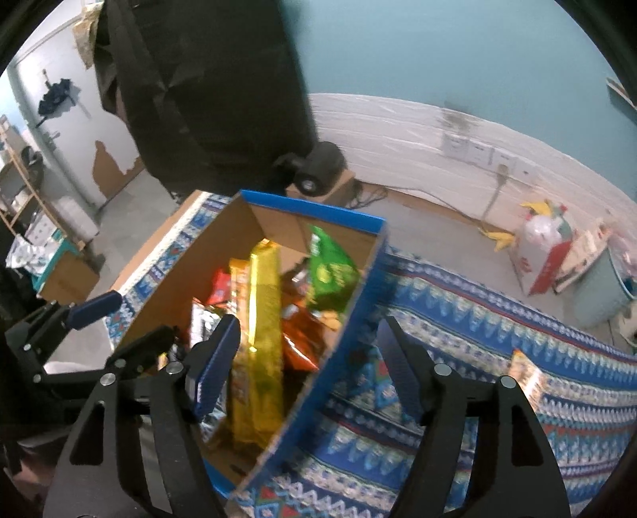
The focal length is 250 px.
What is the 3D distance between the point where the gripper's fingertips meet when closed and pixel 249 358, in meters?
0.116

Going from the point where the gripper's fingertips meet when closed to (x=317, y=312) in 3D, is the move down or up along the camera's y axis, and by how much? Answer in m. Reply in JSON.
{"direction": "down", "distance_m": 0.022}

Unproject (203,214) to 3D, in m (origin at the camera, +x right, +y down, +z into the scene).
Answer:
(-0.236, -0.097, 0.513)

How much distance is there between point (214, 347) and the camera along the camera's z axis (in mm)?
88

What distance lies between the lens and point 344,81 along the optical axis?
25.93 inches

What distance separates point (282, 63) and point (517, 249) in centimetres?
95.6

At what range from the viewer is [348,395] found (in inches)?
9.34

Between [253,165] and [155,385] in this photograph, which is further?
[253,165]

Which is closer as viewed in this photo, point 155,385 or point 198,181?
point 155,385

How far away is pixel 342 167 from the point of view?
36.70 inches

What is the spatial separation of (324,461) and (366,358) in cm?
13.0

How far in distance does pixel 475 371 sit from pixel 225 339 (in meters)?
0.292

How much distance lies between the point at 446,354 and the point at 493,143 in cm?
65.6

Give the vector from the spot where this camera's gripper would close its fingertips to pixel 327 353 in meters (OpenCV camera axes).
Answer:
(0.013, 0.036, 0.047)

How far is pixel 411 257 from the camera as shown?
325mm

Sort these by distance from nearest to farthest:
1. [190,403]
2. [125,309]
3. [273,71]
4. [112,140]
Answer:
1. [190,403]
2. [125,309]
3. [273,71]
4. [112,140]

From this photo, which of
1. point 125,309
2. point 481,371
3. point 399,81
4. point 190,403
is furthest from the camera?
point 399,81

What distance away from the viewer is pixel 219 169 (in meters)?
0.654

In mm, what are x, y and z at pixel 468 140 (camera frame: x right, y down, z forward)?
(488, -356, 570)

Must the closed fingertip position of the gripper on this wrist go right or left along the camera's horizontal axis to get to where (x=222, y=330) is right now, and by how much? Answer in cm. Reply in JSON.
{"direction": "left", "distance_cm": 3.9}

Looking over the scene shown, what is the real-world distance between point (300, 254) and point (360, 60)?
65.4 cm

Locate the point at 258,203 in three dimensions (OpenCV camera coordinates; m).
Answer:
(-0.072, -0.078, 0.346)

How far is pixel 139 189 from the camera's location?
1.653 meters

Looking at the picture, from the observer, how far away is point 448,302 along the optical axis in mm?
274

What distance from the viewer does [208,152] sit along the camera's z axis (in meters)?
0.596

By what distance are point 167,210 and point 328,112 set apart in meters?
1.087

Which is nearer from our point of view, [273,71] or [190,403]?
[190,403]
